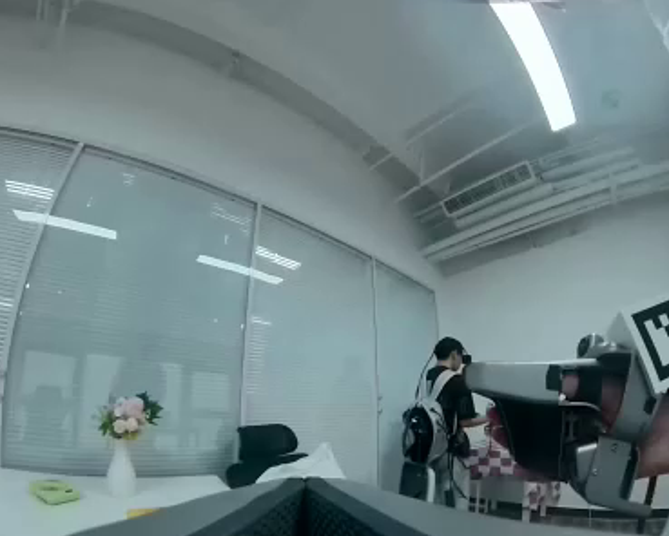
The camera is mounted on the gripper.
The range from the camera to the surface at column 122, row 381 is 87.5 centimetres.
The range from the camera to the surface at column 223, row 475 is 97.1 centimetres.
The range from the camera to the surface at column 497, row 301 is 272.2 centimetres.
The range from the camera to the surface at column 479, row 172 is 299.7 centimetres.
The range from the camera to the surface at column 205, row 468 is 93.6 centimetres.
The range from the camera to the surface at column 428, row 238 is 345.7 centimetres.
